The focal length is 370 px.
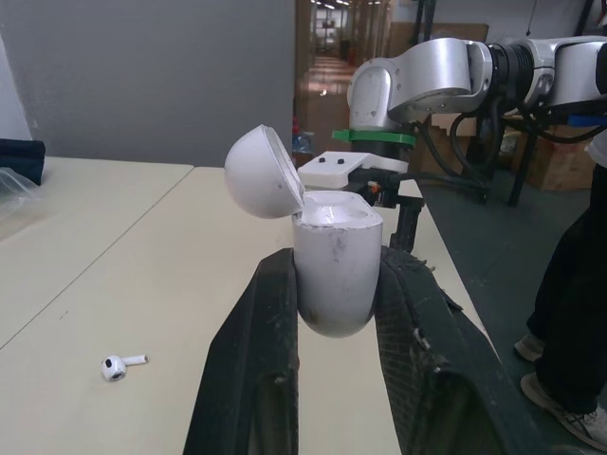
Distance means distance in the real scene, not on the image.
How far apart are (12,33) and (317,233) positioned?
2.896 feet

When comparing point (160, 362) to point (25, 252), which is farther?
point (25, 252)

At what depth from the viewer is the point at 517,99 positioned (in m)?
0.318

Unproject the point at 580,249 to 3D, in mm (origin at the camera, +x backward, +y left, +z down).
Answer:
(-909, -683, 49)

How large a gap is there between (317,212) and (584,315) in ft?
3.387

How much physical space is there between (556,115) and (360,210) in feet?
1.064

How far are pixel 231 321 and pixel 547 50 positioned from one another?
0.360m

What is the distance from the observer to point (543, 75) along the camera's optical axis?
0.306 m

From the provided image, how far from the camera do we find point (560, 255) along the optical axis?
0.960m

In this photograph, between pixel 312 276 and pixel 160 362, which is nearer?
pixel 312 276

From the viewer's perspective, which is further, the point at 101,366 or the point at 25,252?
the point at 25,252

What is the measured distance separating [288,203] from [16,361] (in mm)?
284

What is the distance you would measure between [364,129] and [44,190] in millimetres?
471

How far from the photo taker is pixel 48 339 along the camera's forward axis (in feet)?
0.915

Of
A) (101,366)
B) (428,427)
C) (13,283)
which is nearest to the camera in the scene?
(428,427)

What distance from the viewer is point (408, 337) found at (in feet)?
0.216

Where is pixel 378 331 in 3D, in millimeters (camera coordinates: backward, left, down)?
(-83, -17, 23)

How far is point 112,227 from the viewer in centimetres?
44.2

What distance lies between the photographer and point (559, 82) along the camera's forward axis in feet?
1.008

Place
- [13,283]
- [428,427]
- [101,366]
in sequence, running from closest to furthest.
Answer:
[428,427] → [101,366] → [13,283]

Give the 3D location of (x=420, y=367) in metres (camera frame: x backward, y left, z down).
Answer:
(-0.061, -0.019, 0.023)

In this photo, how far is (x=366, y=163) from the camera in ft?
1.046

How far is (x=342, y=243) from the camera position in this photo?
0.077 m
